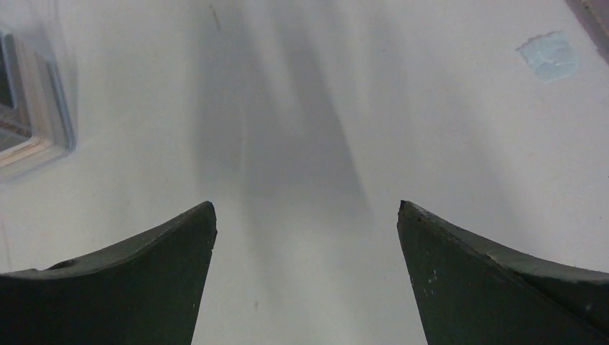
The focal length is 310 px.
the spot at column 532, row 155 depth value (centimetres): 20
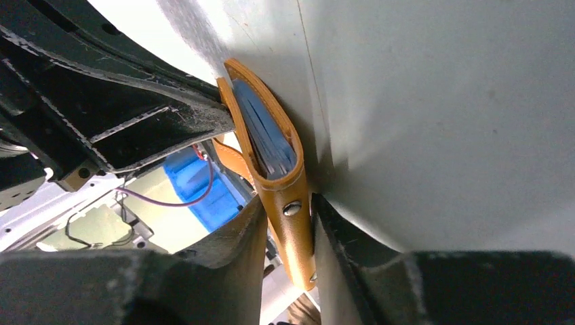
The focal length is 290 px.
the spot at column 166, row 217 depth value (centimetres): 102
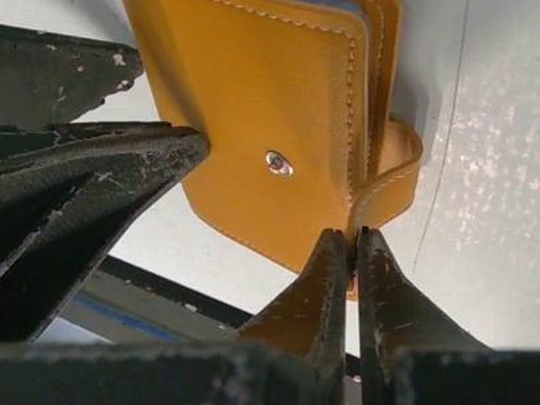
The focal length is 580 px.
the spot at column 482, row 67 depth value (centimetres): 13
